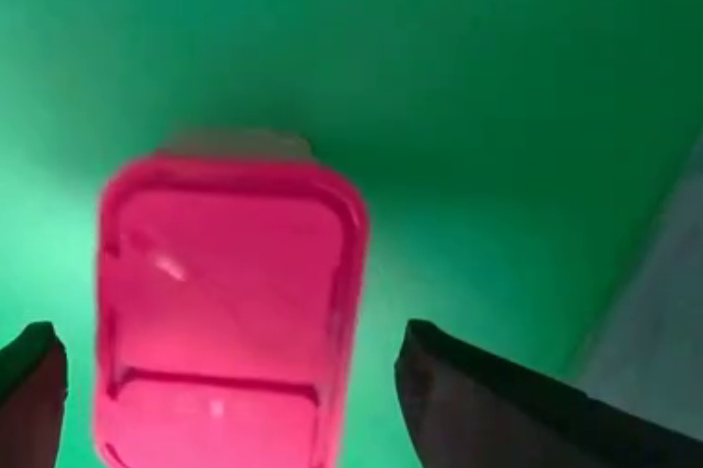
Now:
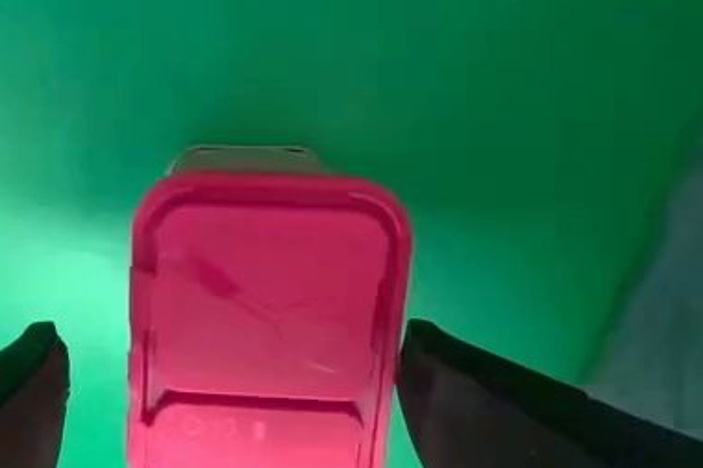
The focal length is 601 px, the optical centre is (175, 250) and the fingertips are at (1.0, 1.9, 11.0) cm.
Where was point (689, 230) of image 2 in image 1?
[679, 230]
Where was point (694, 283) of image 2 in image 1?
[681, 283]
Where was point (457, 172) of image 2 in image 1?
[448, 161]
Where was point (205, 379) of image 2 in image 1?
[167, 358]
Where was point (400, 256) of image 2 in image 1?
[356, 244]
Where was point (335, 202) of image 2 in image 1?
[294, 191]
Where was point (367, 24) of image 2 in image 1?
[363, 11]
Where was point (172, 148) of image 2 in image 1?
[170, 123]
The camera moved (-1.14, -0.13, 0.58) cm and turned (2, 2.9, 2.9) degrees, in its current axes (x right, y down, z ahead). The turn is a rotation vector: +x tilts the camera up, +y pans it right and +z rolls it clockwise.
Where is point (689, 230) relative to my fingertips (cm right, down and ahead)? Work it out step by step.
In image 1: (679, 230)
Lens distortion: small
Without the rotation = (679, 230) rotated by (-2, -2.9, -2.9) degrees = (628, 228)
Disparity in x = 628 − 689 = -61 px
Pixels from centre = 628 − 175 = 453 px
Depth = (focal length × move right − pixels from centre × move ahead) ÷ disparity = (601 × (-1.14) − 453 × 0.58) ÷ (-61) = (-685.14 − 262.74) ÷ (-61) = -947.88 ÷ (-61) = 15.5 cm
Right of the camera = (x − centre x) × depth ÷ focal length = (689 − 175) × 15.5 ÷ 601 = 13.3 cm
Down from the camera = (y − centre y) × depth ÷ focal length = (230 − 250) × 15.5 ÷ 601 = -0.5 cm
From the fingertips = (right, down, depth) − fingertips = (13.3, -0.5, 15.5) − (1.0, 1.9, 11.0) = (12.3, -2.4, 4.5) cm
Between the fingers? no
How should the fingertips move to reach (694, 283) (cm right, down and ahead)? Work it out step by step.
In image 1: (681, 283)
Lens distortion: small
Without the rotation = (681, 283) rotated by (-2, -2.9, -2.9) degrees = (633, 278)
Disparity in x = 633 − 694 = -61 px
Pixels from centre = 633 − 175 = 458 px
Depth = (focal length × move right − pixels from centre × move ahead) ÷ disparity = (601 × (-1.14) − 458 × 0.58) ÷ (-61) = (-685.14 − 265.64) ÷ (-61) = -950.78 ÷ (-61) = 15.6 cm
Right of the camera ≈ 13.7 cm
Down from the camera ≈ 0.9 cm
From the fingertips = (right, down, depth) − fingertips = (13.7, 0.9, 15.6) − (1.0, 1.9, 11.0) = (12.7, -1.0, 4.6) cm
Between the fingers? no
